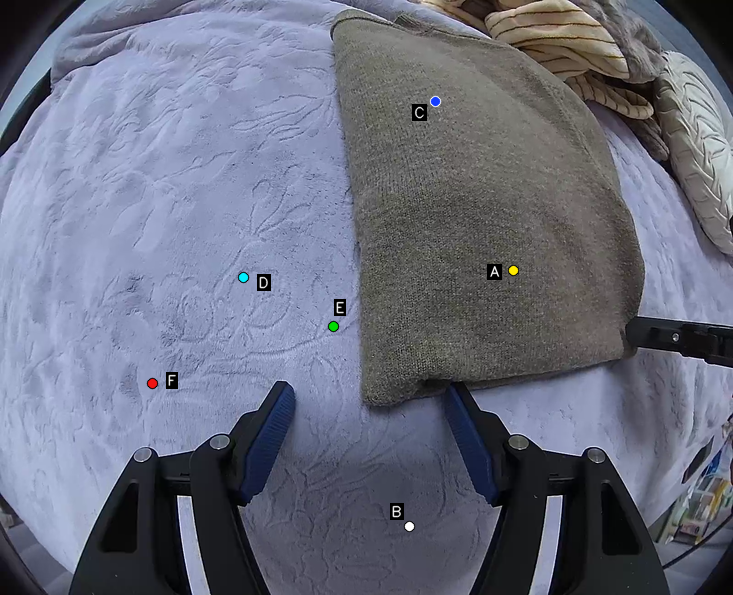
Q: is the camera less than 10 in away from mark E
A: Yes.
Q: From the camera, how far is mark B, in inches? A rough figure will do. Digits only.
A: 4
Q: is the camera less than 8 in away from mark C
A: Yes.
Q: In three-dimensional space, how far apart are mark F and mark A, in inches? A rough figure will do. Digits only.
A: 7
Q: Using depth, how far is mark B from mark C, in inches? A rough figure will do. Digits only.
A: 9
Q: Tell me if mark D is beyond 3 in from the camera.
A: Yes.
